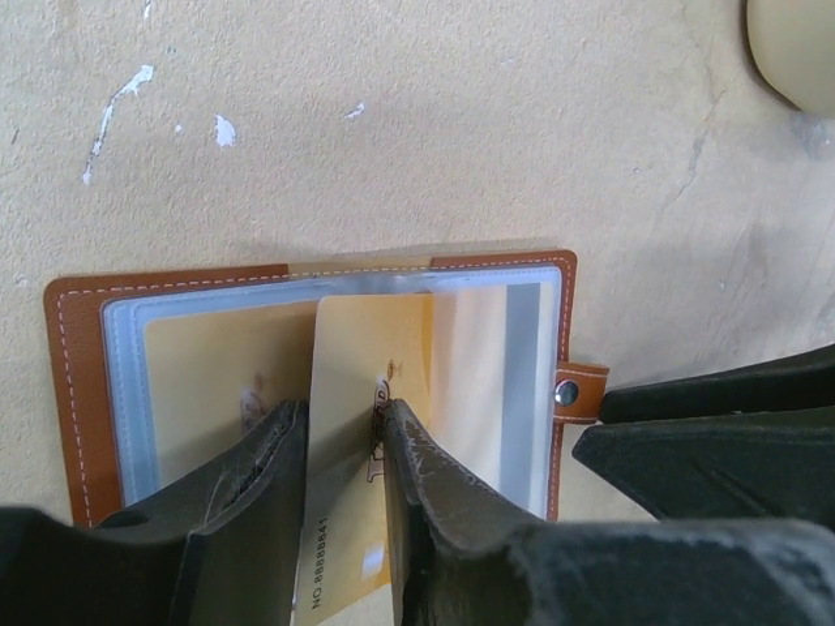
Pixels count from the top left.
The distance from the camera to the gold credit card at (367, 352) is 6 inches.
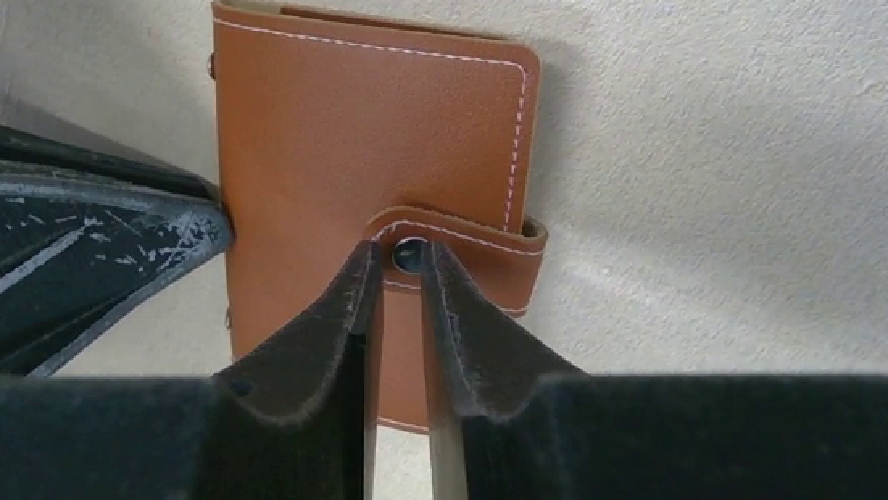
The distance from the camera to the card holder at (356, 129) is 6 inches.
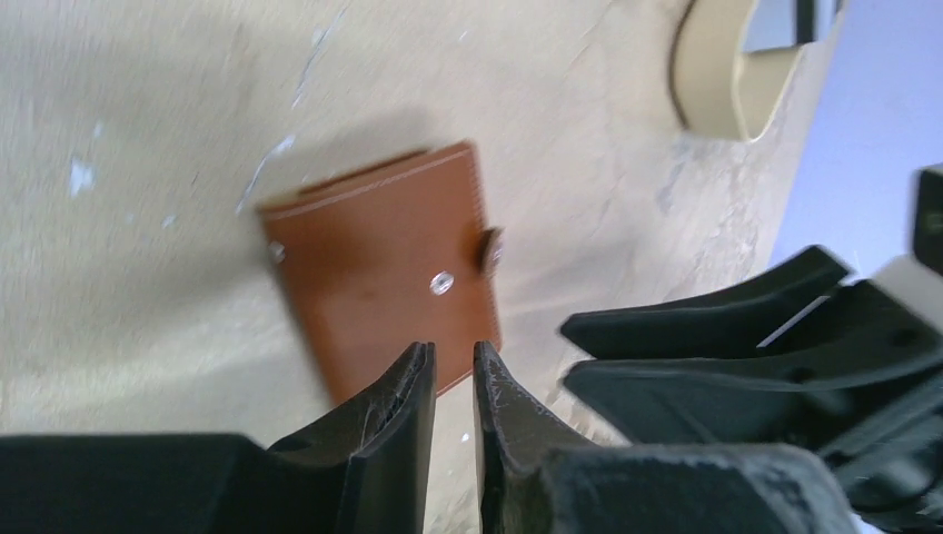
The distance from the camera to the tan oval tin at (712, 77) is 11 inches.
